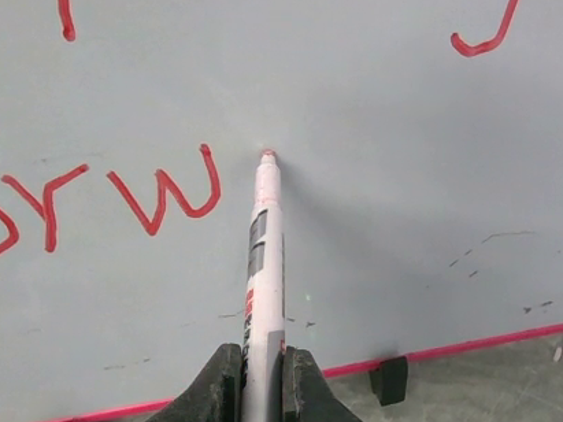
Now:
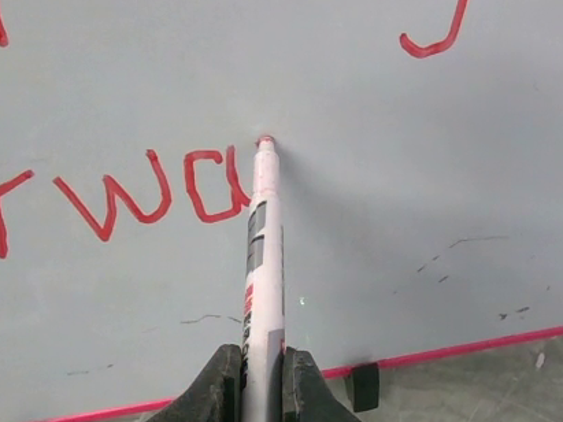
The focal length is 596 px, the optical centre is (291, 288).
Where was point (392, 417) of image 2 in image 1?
[416, 410]
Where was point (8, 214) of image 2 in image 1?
[60, 208]
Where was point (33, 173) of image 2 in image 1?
[88, 167]
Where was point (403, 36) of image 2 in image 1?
[454, 35]
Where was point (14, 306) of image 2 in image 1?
[57, 300]
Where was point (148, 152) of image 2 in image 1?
[202, 147]
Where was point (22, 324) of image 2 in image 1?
[63, 318]
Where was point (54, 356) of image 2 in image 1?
[92, 351]
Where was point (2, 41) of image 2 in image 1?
[69, 36]
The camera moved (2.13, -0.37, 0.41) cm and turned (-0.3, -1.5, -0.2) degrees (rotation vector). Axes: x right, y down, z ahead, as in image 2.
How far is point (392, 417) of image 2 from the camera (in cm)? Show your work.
Same point in image 1: (416, 410)
Lens distortion: small
With the camera's turn undone = (416, 410) rotated by (0.3, 1.5, 0.2) degrees = (432, 408)
Disparity in x = 432 - 392 = 40 px
Pixels from centre = 432 - 291 = 141 px
Depth = (focal length * move right - pixels from centre * move ahead) / disparity = (596 * 2.13 - 141 * 0.41) / 40 = (1269.48 - 57.81) / 40 = 1211.67 / 40 = 30.3 cm
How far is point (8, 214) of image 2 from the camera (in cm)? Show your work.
Same point in image 1: (60, 208)
Lens distortion: small
With the camera's turn undone = (60, 208) rotated by (0.3, 1.5, 0.2) degrees = (78, 205)
Disparity in x = 78 - 8 = 70 px
Pixels from centre = 78 - 291 = -213 px
Depth = (focal length * move right - pixels from centre * move ahead) / disparity = (596 * 2.13 - (-213) * 0.41) / 70 = (1269.48 - (-87.33)) / 70 = 1356.81 / 70 = 19.4 cm
